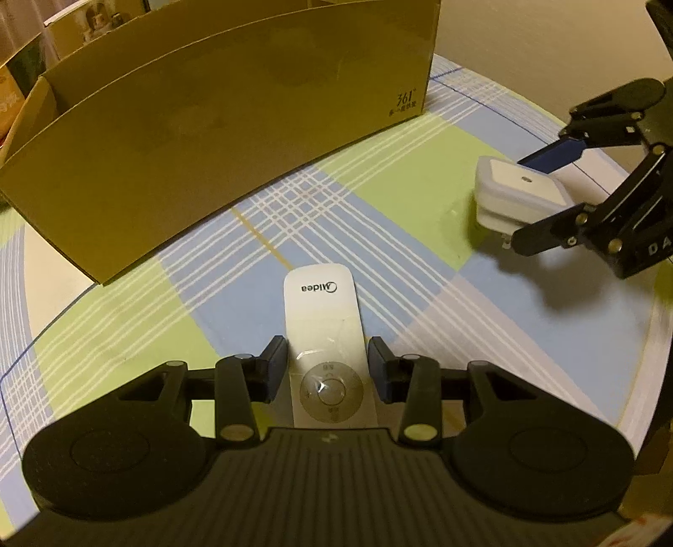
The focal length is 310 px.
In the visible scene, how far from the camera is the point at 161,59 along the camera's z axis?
0.370 feet

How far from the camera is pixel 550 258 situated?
195 mm

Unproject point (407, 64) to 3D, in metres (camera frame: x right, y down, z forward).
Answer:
(0.064, -0.165, 0.211)

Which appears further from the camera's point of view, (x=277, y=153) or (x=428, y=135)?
(x=428, y=135)

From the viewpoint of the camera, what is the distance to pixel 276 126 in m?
0.195

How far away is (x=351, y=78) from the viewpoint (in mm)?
194

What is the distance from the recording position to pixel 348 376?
14.3cm

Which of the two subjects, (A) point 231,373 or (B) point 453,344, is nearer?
(A) point 231,373

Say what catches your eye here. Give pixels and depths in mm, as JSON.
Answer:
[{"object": "slim white remote", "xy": [321, 324], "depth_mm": 159}, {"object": "plaid cloth", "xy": [421, 185], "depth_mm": 234}]

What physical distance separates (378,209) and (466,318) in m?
0.099

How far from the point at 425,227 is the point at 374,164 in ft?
0.238

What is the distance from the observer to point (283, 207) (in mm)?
227

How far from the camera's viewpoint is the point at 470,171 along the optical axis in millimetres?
241

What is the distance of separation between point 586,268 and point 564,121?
738mm

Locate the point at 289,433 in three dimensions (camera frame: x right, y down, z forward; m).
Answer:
(-0.009, 0.036, 0.060)

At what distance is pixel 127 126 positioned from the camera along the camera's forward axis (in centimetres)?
12.8

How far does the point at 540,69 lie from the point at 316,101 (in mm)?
795

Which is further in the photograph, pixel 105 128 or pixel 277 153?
pixel 277 153
